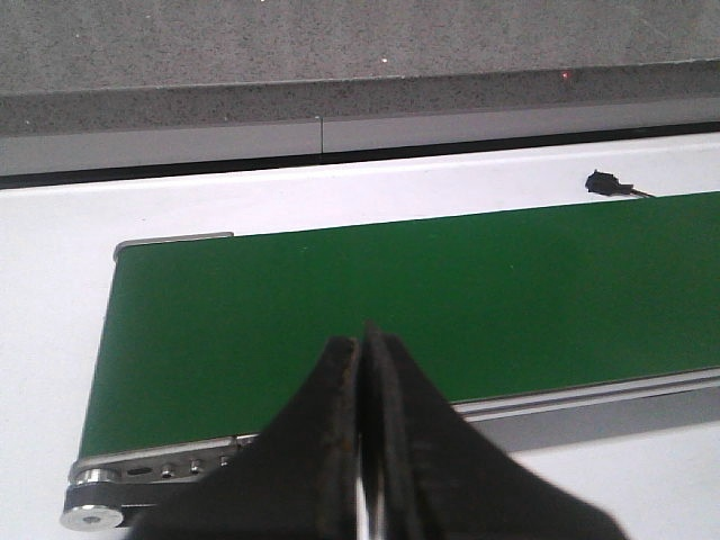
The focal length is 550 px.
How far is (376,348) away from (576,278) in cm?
29.5

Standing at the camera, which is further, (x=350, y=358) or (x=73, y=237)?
(x=73, y=237)

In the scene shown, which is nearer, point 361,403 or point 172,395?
point 361,403

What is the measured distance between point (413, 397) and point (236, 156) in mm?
495

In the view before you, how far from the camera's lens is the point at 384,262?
14.82 inches

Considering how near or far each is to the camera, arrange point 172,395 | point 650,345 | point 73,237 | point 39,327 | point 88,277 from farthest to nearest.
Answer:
point 73,237 > point 88,277 > point 39,327 > point 650,345 > point 172,395

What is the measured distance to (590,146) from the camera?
603 millimetres

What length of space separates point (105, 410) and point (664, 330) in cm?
32.5

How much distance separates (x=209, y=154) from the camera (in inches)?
21.48

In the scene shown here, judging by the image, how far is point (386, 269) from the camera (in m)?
0.372

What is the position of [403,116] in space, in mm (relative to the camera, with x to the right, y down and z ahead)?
(42, -128, 548)

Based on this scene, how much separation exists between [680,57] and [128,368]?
0.567 m

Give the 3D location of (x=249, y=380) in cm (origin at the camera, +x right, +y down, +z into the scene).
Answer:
(-6.2, 7.6, 30.9)

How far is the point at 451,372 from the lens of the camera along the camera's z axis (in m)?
0.316

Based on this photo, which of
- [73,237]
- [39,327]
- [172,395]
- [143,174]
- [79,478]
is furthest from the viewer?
[143,174]

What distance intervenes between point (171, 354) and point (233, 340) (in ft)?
0.116

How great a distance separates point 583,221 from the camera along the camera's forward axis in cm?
40.9

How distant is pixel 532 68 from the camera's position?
1.728 feet

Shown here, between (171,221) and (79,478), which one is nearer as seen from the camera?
(79,478)

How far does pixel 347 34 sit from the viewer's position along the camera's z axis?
565 mm

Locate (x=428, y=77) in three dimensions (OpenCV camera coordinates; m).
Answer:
(0.062, -0.156, 0.512)

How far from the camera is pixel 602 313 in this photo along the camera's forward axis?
13.69 inches

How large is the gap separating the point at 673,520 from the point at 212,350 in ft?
0.943
